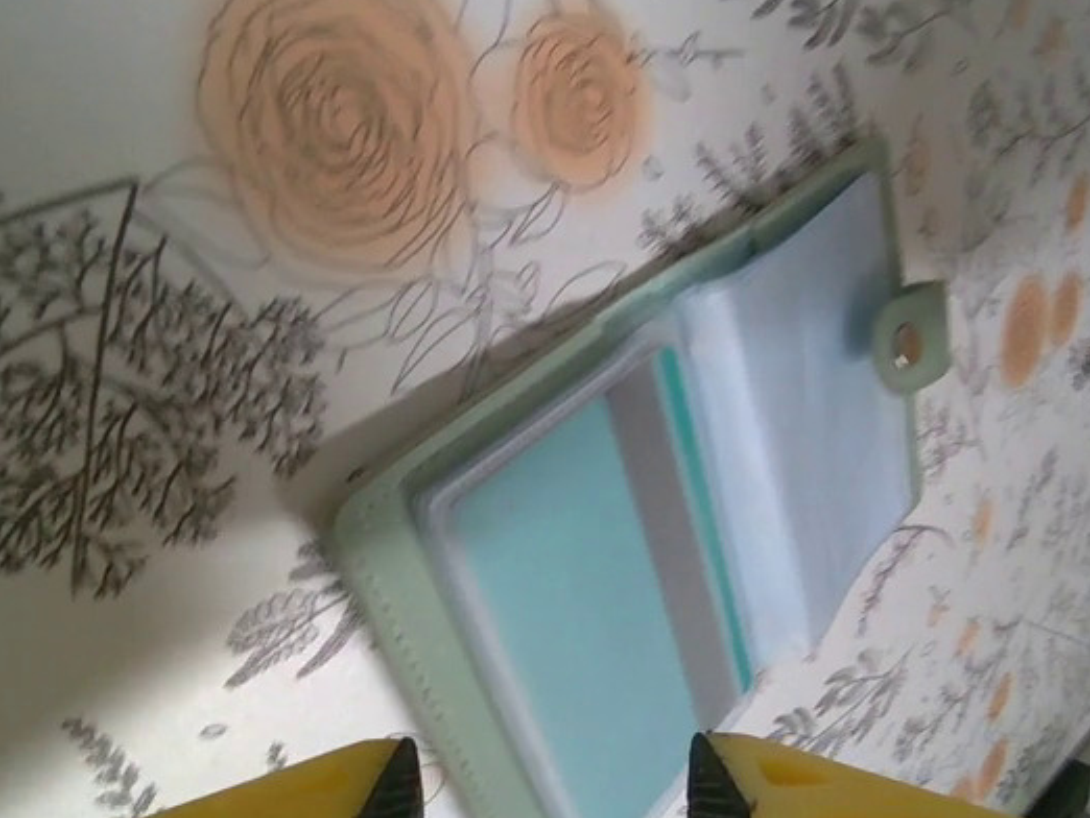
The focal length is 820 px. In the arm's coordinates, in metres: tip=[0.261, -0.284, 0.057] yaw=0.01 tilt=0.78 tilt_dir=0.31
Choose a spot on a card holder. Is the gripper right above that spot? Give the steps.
Card holder: pixel (784, 389)
Spot straight below the gripper: (364, 653)
Gap right in the image: about 0.098 m
Gap up in the image: about 0.030 m
Image right, in the arm's axes = (cos(yaw), sin(yaw)) = (cos(0.01), sin(0.01)) = (1.000, 0.010)
Image up, in the arm's axes = (-sin(yaw), cos(yaw)) = (-0.010, 1.000)
Move = gap right * image right + gap up * image up = 0.098 * (1.000, 0.010) + 0.030 * (-0.010, 1.000) = (0.098, 0.031) m
Target = tip + move = (0.261, -0.284) + (0.098, 0.031) = (0.359, -0.253) m
Distance to move = sqrt(0.098^2 + 0.031^2) = 0.103 m
Lined up (within 0.02 m)? 0.103 >= 0.02, so no
